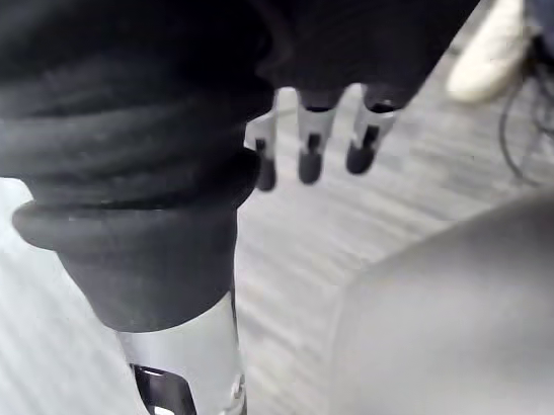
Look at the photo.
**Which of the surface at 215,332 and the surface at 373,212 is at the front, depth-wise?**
the surface at 215,332

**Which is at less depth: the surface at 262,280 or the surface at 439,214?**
the surface at 439,214

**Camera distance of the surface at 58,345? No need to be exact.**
about 819 millimeters

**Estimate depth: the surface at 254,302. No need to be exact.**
about 623 millimeters

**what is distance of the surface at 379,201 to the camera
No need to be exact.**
about 574 millimeters

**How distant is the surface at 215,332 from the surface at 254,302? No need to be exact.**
about 577 millimeters

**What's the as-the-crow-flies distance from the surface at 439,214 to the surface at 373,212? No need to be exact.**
about 113 millimeters

